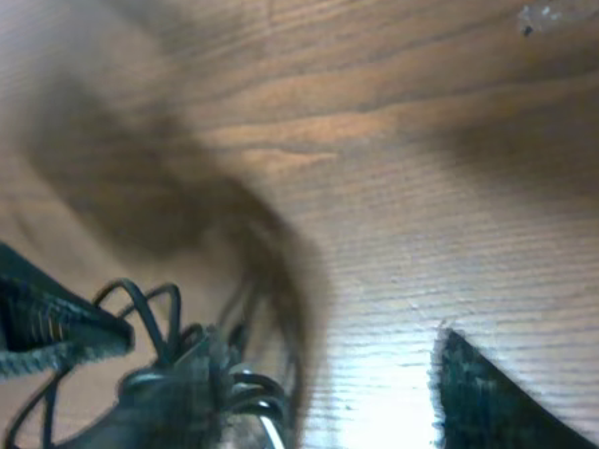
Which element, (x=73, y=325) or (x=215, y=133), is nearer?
(x=73, y=325)

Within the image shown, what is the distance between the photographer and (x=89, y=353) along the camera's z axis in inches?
8.05

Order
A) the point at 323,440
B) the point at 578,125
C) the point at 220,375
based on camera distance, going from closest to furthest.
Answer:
the point at 220,375 < the point at 578,125 < the point at 323,440

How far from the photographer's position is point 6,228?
0.347m

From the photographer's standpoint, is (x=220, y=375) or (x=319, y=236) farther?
(x=319, y=236)

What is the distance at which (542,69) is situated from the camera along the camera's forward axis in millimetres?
187

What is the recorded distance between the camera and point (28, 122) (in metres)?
0.341

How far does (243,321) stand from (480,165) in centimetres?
15.2

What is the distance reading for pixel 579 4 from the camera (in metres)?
0.182

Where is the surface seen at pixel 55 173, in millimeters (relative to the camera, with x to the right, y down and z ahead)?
(-178, -37, 326)

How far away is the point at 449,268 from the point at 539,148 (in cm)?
6.7

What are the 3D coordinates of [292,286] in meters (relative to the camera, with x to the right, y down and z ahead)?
(-0.003, 0.033, 0.238)

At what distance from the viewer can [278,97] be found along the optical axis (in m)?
0.247

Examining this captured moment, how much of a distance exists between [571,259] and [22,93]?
39.1cm

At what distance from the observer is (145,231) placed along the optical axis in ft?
0.936

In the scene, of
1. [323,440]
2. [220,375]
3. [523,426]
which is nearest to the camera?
[523,426]

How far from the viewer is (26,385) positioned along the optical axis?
32.8cm

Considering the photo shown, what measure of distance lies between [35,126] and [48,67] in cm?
4.6

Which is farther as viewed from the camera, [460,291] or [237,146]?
[237,146]

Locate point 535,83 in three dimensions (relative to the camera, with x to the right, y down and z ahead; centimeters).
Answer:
(10.7, -6.4, 18.8)

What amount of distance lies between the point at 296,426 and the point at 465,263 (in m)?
0.124

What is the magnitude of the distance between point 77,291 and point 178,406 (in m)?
0.273

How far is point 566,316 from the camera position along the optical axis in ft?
0.590
